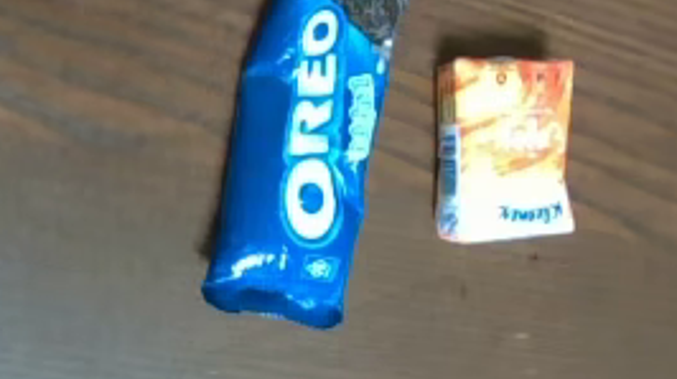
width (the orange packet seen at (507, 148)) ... 5cm.
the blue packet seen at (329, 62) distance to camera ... 31cm.
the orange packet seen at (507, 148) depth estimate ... 33cm.
